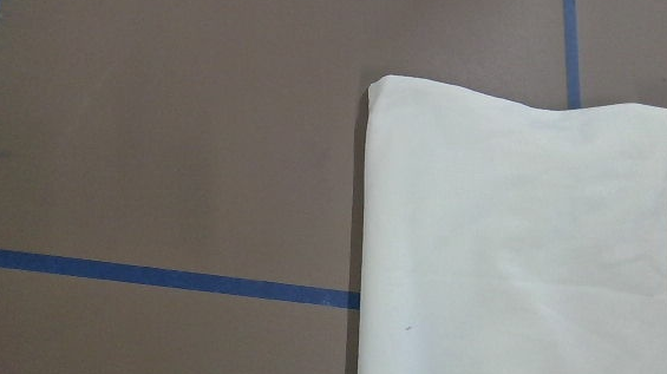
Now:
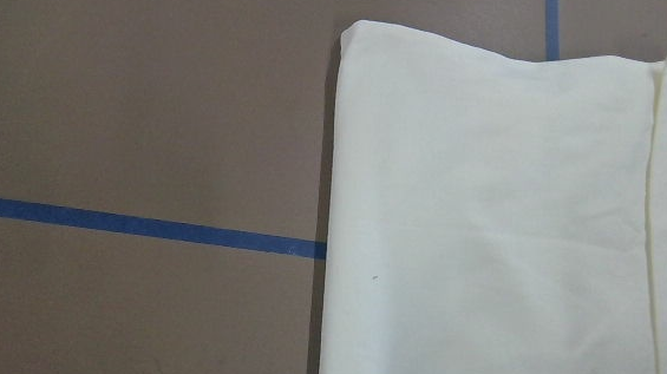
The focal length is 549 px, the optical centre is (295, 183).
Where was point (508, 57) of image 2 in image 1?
[531, 106]
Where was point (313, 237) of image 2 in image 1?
[346, 287]
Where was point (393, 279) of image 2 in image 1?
[426, 329]
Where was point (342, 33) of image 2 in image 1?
[370, 86]
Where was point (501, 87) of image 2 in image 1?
[525, 136]
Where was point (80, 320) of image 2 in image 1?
out of view
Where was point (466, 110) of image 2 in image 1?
[492, 159]
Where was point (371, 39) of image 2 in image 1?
[398, 93]
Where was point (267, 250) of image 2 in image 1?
[302, 302]
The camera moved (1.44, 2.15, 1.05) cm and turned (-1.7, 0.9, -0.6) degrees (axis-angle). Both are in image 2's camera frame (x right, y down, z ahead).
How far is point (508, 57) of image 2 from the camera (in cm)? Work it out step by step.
Same point in image 1: (531, 106)
Lens distortion: small
Corrected for the turn = (531, 106) rotated by (1.7, -0.9, 0.6) degrees = (523, 92)
Disparity in y = 92 - 57 = 35 px
Pixels from centre = 92 - 183 = -91 px
Depth = (focal length * move down - pixels from centre * move ahead) / disparity = (549 * 2.15 - (-91) * 1.05) / 35 = (1180.35 - (-95.55)) / 35 = 1275.9 / 35 = 36.5 cm
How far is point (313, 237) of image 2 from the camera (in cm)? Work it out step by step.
Same point in image 1: (346, 287)
Lens distortion: small
Corrected for the turn = (346, 287) rotated by (1.7, -0.9, 0.6) degrees = (336, 271)
Disparity in y = 271 - 237 = 34 px
Pixels from centre = 271 - 183 = 88 px
Depth = (focal length * move down - pixels from centre * move ahead) / disparity = (549 * 2.15 - 88 * 1.05) / 34 = (1180.35 - 92.4) / 34 = 1087.95 / 34 = 32.0 cm
